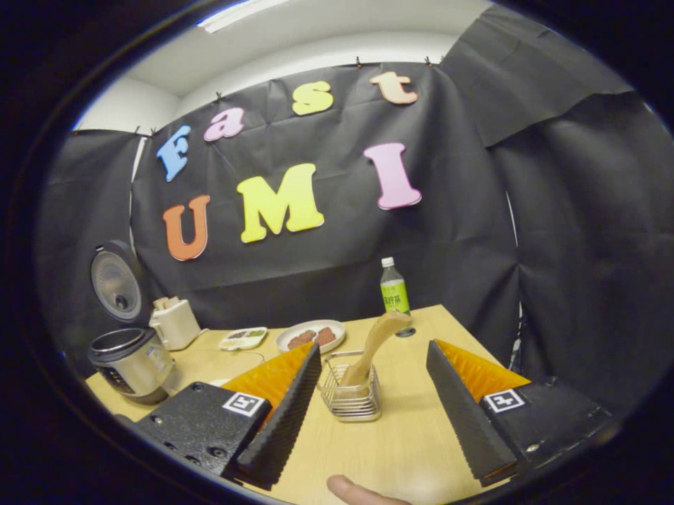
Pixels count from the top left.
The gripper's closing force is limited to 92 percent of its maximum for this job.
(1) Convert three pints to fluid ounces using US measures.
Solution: Three US pints equal 48 US fluid ounces.
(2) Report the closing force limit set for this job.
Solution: The closing force is limited to 92 percent of its maximum.
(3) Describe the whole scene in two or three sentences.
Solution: A two-jawed gripper with orange and black fingers reaches over a light wooden table holding a wire basket, a cooker, a toaster, a bottle and some food. Behind the table, black cloth covers the walls and carries large colourful letters. A fingertip is also visible at the bottom edge of the view.
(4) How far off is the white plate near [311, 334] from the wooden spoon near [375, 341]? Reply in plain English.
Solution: It comes to 42 cm.
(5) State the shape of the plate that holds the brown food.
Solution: The plate is round.
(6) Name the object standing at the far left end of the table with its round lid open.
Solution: It is a rice cooker or similar electric cooking pot.
